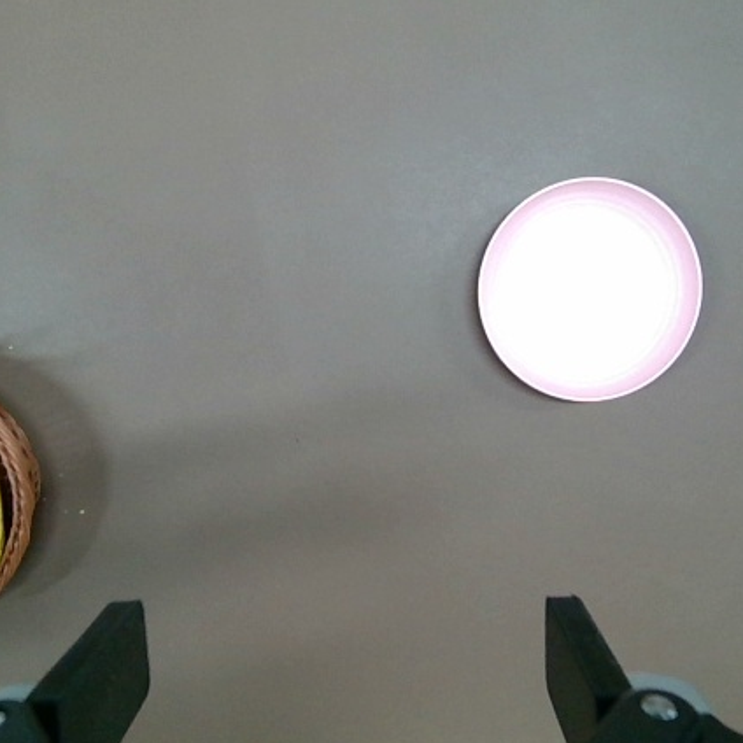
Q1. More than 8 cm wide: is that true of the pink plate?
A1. yes

